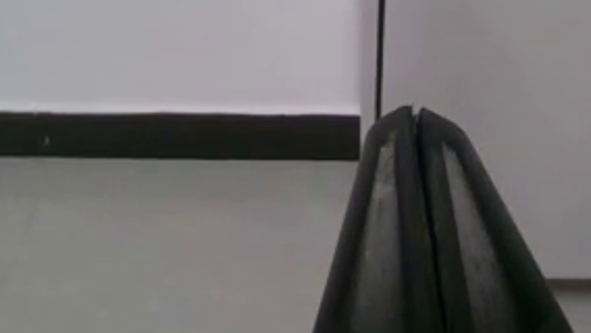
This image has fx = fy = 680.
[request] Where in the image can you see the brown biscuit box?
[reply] Not in frame
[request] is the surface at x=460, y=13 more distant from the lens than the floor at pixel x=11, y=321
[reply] No
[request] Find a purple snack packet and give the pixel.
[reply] No purple snack packet in this image
